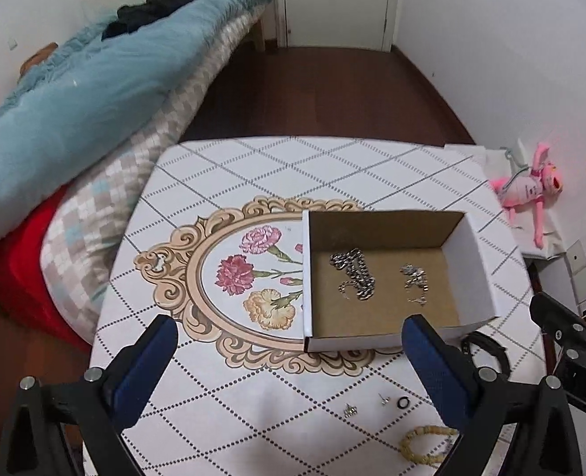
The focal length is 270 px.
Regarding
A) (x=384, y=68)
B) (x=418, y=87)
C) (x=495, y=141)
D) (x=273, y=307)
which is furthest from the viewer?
(x=384, y=68)

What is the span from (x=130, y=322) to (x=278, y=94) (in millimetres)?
1386

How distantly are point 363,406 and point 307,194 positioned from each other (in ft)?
0.859

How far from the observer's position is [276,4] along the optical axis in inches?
58.00

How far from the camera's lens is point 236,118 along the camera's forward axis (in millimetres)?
1211

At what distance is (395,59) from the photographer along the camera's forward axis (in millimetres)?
1714

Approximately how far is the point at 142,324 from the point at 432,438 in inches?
13.10

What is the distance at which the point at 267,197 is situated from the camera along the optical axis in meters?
0.354

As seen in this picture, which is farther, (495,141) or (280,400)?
(495,141)

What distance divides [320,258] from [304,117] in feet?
3.551

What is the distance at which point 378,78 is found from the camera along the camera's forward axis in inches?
58.12

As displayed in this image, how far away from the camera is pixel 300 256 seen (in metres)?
0.306

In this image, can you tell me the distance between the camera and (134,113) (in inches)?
15.47

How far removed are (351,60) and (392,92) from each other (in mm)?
525

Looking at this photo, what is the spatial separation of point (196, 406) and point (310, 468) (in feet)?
0.408

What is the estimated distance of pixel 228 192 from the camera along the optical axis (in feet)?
1.183

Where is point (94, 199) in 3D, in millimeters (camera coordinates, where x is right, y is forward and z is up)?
(-304, 335, 58)

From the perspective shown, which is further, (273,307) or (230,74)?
(230,74)

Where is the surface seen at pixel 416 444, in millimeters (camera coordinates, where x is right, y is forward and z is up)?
(122, 189, -201)

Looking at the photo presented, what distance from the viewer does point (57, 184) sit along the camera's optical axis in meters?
0.295

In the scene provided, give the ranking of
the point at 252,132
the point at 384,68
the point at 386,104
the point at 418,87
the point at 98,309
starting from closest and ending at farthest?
the point at 98,309, the point at 252,132, the point at 386,104, the point at 418,87, the point at 384,68

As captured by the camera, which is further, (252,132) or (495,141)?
(252,132)

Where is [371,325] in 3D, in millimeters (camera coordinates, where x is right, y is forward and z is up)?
(81, 260, -89)
